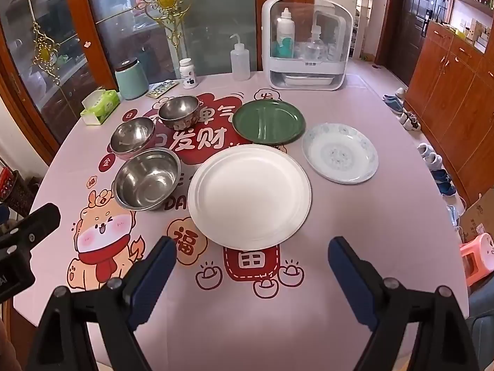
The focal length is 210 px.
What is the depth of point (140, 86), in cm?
64.2
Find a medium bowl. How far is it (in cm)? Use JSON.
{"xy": [133, 138], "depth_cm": 46.4}
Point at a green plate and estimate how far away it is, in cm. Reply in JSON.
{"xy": [268, 121], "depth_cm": 52.7}
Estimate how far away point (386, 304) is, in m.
0.062
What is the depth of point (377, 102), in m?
0.595
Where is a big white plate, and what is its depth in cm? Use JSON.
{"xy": [250, 196], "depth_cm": 40.7}
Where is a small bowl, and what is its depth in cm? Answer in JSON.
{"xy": [178, 111], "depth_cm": 52.7}
